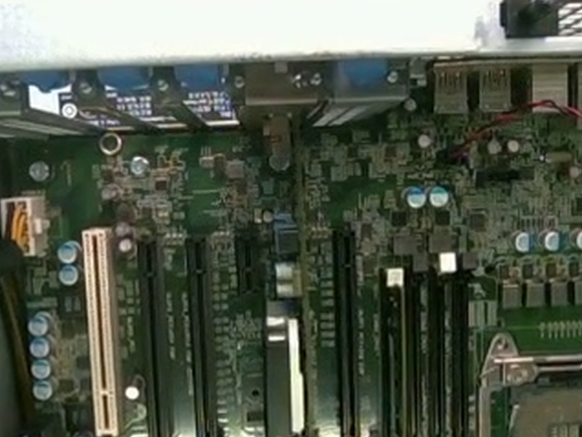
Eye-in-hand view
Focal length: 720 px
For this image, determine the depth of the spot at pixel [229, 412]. about 12.1 inches
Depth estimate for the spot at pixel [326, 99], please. about 7.7 inches
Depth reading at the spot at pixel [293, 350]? about 9.4 inches
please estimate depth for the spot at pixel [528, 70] about 11.1 inches
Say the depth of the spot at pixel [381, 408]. about 12.2 inches
